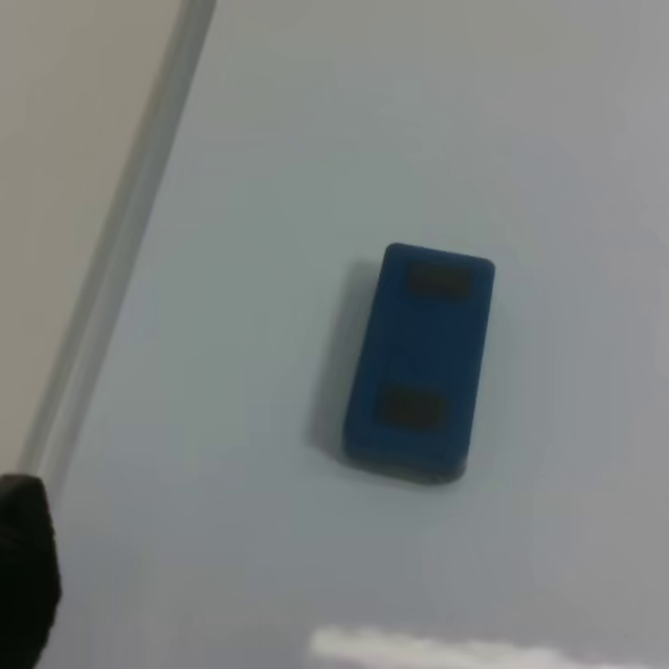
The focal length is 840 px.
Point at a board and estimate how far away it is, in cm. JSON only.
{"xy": [587, 167], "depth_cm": 44.3}
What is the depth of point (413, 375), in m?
0.35
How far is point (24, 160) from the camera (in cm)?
45.8
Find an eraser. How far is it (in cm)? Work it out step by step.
Pixel: (420, 360)
Endpoints: (359, 353), (480, 375)
Size in the image = sqrt((480 - 359)**2 + (375 - 353)**2) = 123 px
Actual size ~ 5.1 cm
Distance = focal length * actual size / size in the image = 840 * 5.1 / 123 = 34.8 cm
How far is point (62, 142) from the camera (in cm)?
46.6
